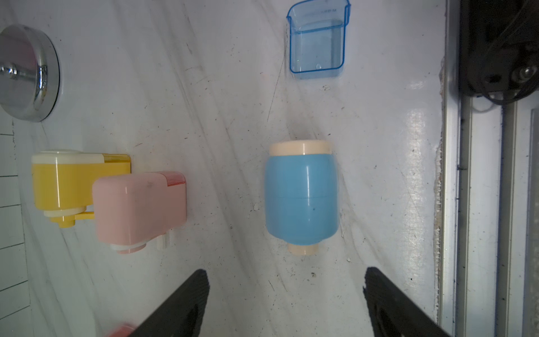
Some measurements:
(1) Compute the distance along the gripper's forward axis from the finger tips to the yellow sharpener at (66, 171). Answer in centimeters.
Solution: 12.5cm
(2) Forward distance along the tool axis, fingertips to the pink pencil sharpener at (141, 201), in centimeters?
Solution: 9.3cm
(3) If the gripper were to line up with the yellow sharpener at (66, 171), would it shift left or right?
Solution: Left
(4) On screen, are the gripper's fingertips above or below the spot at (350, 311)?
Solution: Above
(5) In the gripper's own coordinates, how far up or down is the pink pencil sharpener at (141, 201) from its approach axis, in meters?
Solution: 0.026m down
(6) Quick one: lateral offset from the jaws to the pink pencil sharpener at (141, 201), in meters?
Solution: 0.135m to the left
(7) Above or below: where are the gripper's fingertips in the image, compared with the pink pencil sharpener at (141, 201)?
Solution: Below
